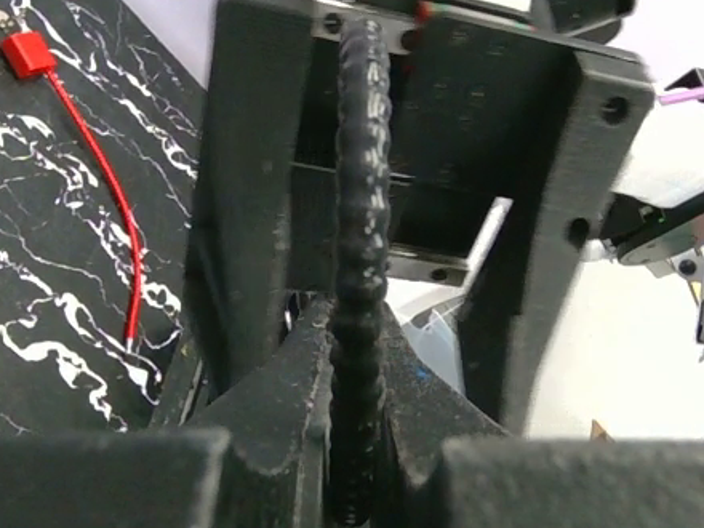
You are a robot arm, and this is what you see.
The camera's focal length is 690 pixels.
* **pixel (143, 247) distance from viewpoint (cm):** 60
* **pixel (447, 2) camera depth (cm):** 17
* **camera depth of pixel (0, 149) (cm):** 51
